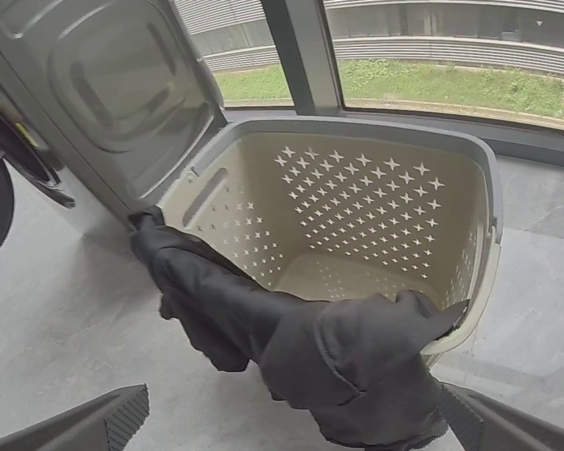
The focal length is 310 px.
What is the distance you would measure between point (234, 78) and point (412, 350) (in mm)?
1065

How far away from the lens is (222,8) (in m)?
0.814

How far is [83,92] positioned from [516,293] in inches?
33.93

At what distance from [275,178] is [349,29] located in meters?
0.512

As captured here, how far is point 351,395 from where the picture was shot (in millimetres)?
216

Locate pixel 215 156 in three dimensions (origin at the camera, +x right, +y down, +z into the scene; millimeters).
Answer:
(-98, -102, 455)

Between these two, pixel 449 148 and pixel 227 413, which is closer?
pixel 449 148

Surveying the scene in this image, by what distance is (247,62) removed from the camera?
95.2cm

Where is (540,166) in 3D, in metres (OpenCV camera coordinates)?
(0.659, -0.154, 0.653)

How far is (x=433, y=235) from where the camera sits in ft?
1.469

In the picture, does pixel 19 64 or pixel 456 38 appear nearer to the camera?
pixel 19 64

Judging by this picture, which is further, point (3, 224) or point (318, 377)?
point (3, 224)

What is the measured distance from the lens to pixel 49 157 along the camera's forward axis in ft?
1.556

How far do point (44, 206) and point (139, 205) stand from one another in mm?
1125

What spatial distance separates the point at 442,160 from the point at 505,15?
0.516 m

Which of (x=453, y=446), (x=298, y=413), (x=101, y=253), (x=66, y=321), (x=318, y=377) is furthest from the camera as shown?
(x=101, y=253)

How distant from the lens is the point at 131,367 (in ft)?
2.134

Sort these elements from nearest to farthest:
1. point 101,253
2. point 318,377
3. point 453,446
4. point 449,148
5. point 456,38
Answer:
1. point 318,377
2. point 449,148
3. point 453,446
4. point 456,38
5. point 101,253

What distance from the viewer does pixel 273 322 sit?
0.278 m

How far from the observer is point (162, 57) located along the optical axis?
1.886 ft

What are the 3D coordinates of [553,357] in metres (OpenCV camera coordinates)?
(0.471, 0.227, 0.411)

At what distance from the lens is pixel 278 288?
65.3 centimetres

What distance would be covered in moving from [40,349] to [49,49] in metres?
0.836
